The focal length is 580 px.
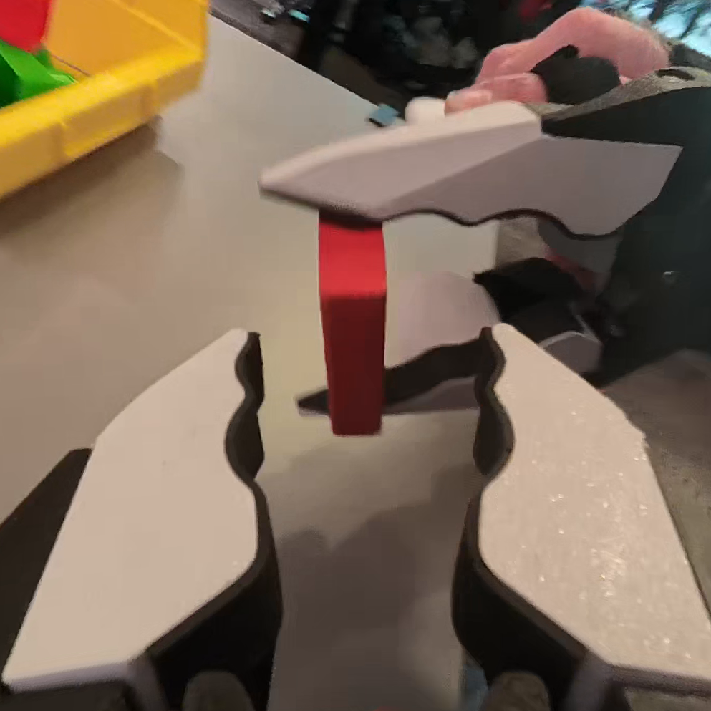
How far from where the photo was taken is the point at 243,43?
538mm

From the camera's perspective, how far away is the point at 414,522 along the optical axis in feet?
0.90

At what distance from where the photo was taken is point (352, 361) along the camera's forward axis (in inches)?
5.67

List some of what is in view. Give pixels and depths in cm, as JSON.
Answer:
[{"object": "yellow bin", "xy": [99, 137], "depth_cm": 32.1}]

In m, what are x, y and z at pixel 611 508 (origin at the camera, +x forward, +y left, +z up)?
(0.078, -0.035, -0.021)

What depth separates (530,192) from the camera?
0.14m

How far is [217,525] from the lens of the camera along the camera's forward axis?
77 mm

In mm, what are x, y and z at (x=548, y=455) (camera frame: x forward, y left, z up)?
(87, -30, -15)

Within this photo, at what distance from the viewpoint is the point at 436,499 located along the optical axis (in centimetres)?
28.7

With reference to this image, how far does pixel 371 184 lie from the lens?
13.2 centimetres

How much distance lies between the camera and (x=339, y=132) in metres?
0.50
